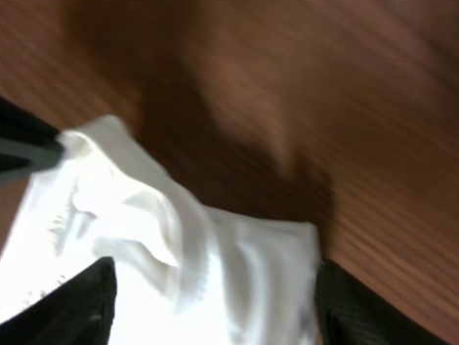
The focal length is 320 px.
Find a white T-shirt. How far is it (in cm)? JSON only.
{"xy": [199, 257], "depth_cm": 14.1}
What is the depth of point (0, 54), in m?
0.252
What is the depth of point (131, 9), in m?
0.238
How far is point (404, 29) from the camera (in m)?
0.208
